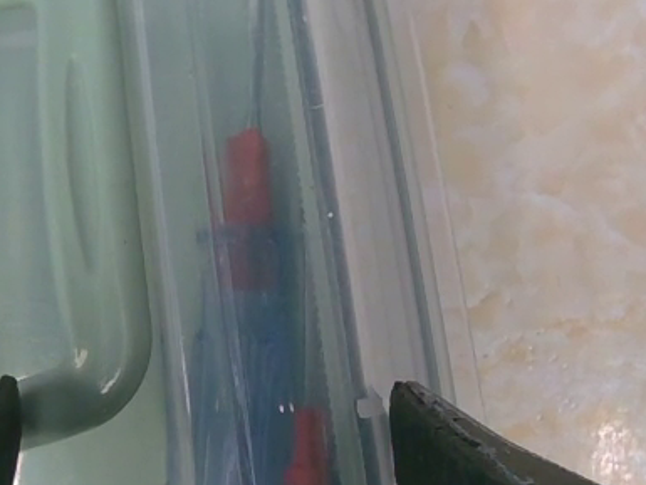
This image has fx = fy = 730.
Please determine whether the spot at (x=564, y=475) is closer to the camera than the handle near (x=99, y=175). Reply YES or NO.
YES.
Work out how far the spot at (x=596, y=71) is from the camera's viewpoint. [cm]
35.1
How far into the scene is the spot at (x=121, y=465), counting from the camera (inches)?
5.9
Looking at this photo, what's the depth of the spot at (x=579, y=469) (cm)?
31.9
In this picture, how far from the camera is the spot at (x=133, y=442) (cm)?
15.0
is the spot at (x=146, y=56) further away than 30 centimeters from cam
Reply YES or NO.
NO.
